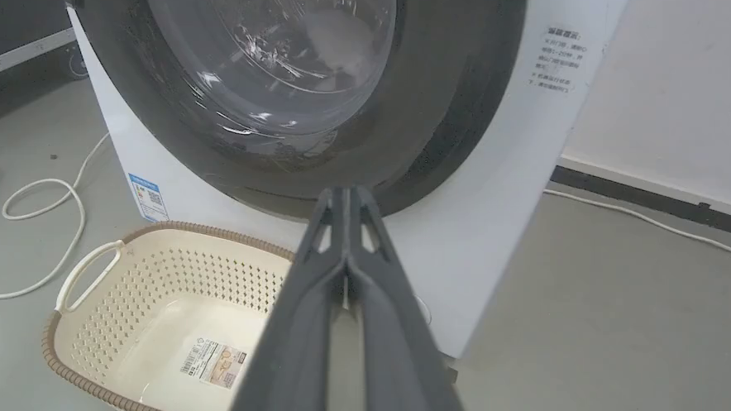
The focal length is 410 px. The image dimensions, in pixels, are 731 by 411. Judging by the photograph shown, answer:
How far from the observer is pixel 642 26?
0.711m

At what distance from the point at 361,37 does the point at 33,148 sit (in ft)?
3.235

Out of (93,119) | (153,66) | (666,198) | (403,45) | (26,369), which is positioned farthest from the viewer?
(93,119)

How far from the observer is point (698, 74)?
2.376ft

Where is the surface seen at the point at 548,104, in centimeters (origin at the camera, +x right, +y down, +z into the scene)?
(14.4, -8.0, 32.6)

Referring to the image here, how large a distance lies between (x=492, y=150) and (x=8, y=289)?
793 mm

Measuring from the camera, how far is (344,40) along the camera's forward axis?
39.8 centimetres

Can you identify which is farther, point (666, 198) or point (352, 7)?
point (666, 198)

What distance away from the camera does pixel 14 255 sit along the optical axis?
689mm

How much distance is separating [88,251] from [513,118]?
0.748 metres

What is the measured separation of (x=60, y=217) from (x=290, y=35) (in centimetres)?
67.0

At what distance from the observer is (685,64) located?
2.371 feet

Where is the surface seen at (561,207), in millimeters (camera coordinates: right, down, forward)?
(420, 2, 908)

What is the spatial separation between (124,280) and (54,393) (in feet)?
0.589

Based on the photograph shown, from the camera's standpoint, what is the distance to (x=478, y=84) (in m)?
0.288

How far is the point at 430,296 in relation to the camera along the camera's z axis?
537 mm

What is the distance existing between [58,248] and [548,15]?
0.850 metres

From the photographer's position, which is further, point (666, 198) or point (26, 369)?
point (666, 198)

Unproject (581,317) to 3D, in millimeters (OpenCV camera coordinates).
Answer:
(359, 186, 712)

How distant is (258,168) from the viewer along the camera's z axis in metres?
0.454

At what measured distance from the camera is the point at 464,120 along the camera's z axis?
30.8cm

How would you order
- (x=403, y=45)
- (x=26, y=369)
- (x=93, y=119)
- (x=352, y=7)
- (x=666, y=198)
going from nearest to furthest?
1. (x=403, y=45)
2. (x=352, y=7)
3. (x=26, y=369)
4. (x=666, y=198)
5. (x=93, y=119)

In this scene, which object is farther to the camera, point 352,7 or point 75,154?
point 75,154
